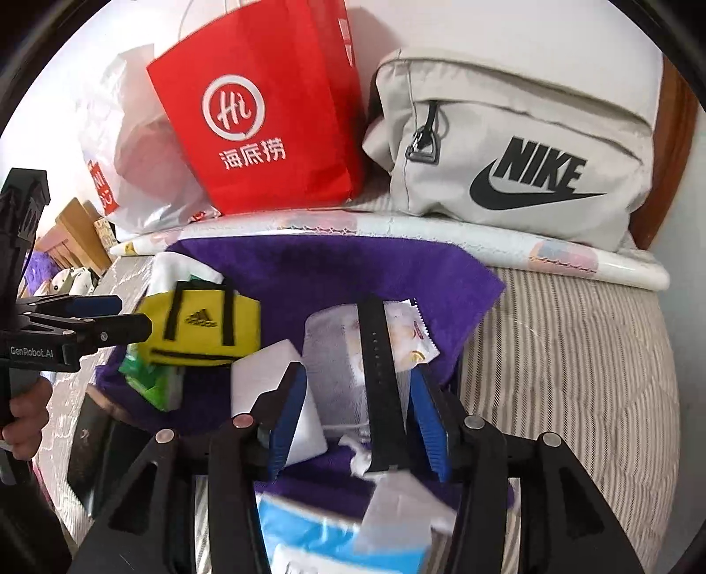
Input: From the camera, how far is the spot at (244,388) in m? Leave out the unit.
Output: 0.166
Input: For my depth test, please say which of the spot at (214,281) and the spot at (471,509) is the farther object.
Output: spot at (214,281)
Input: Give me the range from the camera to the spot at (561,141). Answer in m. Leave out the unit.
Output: 0.162
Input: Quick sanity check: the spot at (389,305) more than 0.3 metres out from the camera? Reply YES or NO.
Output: NO
